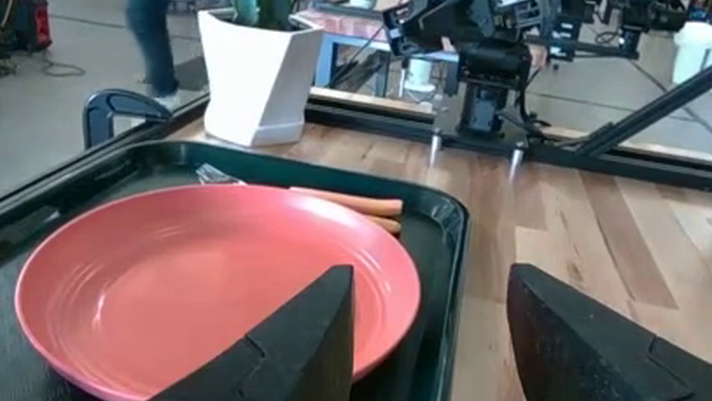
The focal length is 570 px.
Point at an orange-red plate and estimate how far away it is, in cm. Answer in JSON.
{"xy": [163, 274], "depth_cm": 40.9}
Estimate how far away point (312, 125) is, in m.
0.780
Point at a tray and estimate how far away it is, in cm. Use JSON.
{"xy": [401, 398], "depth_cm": 33.4}
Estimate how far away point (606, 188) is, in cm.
68.7
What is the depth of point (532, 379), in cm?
9.3
